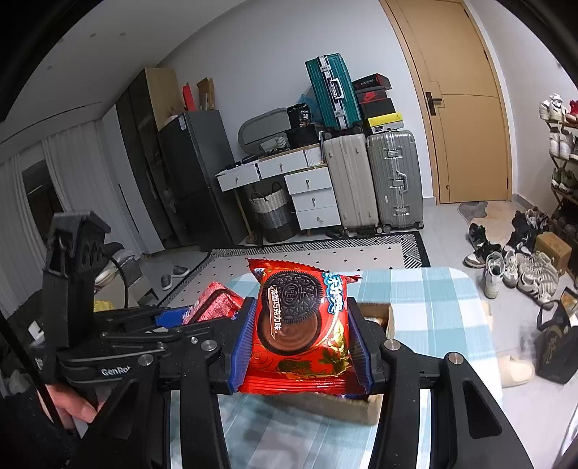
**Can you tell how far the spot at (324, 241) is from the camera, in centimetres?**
178.7 cm.

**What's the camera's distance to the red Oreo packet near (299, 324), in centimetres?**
9.7 cm.

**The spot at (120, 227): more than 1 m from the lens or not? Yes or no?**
Yes.

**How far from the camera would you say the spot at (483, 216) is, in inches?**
54.4 in.

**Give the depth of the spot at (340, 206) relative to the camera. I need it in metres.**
1.668 m.

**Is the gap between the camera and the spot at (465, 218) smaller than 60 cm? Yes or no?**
No.

